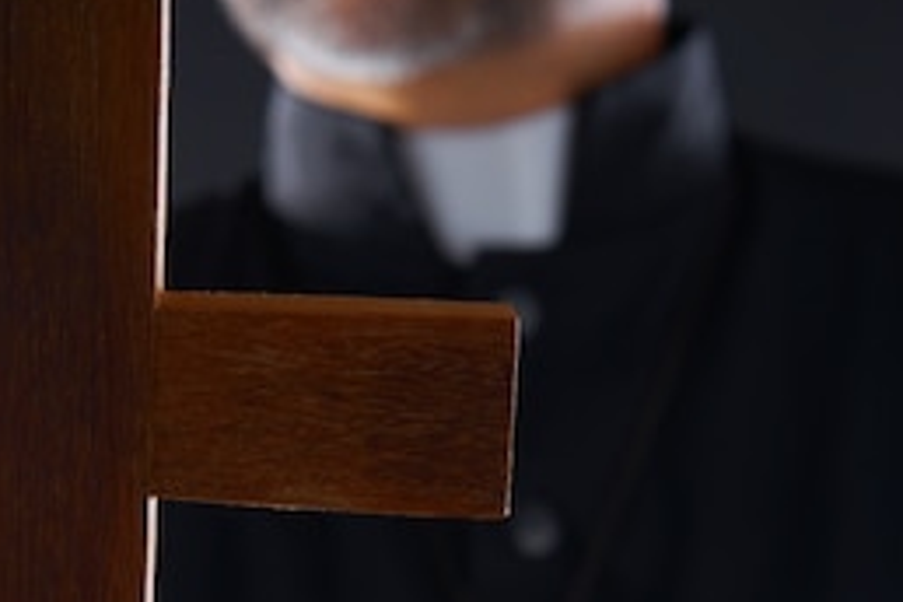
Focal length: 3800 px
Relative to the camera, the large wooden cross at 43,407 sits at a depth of 699 millimeters.
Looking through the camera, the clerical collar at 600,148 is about 1072 millimeters away.
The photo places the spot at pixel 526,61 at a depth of 1078 millimeters.
